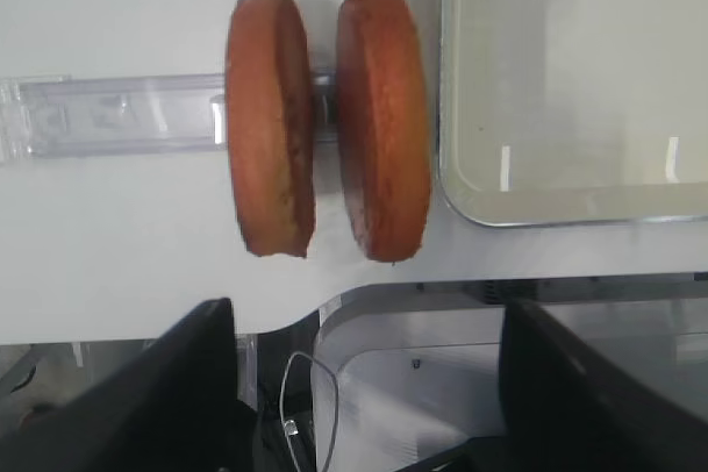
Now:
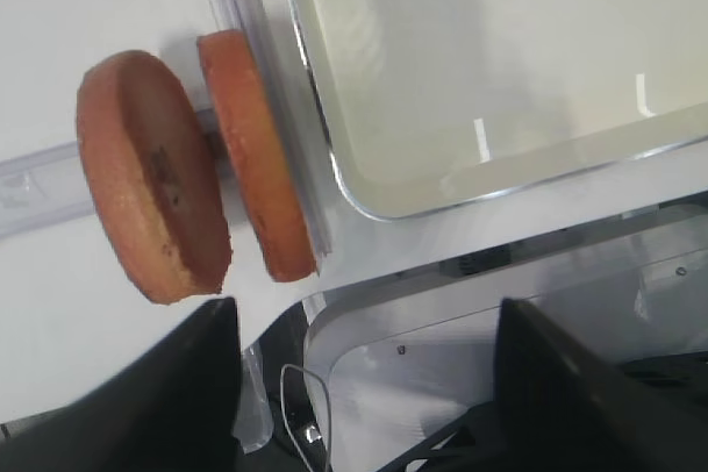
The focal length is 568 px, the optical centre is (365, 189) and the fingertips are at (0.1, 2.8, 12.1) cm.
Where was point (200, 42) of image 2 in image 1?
out of view
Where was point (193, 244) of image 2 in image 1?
[301, 200]
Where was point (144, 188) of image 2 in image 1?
[280, 129]
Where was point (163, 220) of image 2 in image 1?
[289, 166]
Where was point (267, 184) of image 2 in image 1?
[405, 151]
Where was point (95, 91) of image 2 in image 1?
[251, 19]
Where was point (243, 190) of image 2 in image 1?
[378, 153]
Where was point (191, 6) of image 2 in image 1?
out of view
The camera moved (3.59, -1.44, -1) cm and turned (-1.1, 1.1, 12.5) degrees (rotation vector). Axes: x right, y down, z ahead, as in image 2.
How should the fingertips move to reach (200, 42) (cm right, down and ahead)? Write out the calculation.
Same point in image 1: out of view, so can't triangulate
Depth by eye: about 19.8 cm
Right of the camera = (x - centre x) * depth / focal length = (200 - 365) * 19.8 / 568 = -5.8 cm
Down from the camera = (y - centre y) * depth / focal length = (42 - 189) * 19.8 / 568 = -5.1 cm
From the fingertips = (right, down, depth) - fingertips = (-5.8, -5.1, 19.8) - (0.1, 2.8, 12.1) = (-5.9, -7.9, 7.7) cm
Between the fingers? no
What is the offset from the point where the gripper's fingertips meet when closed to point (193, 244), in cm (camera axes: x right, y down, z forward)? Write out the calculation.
Same point in image 1: (301, 200)
Lens distortion: small
Corrected for the turn = (301, 200) rotated by (1.1, -1.1, -12.5) degrees = (293, 204)
Parallax in x = 293 - 193 = 100 px
Pixels from centre = 293 - 365 = -72 px
Depth = (focal length * move right - pixels from centre * move ahead) / parallax = (568 * 3.59 - (-72) * (-1)) / 100 = (2039.12 - 72) / 100 = 1967.12 / 100 = 19.7 cm
Right of the camera = (x - centre x) * depth / focal length = (193 - 365) * 19.7 / 568 = -6.0 cm
Down from the camera = (y - centre y) * depth / focal length = (244 - 189) * 19.7 / 568 = 1.9 cm
From the fingertips = (right, down, depth) - fingertips = (-6.0, 1.9, 19.7) - (0.1, 2.8, 12.1) = (-6.1, -0.9, 7.6) cm
Between the fingers? no
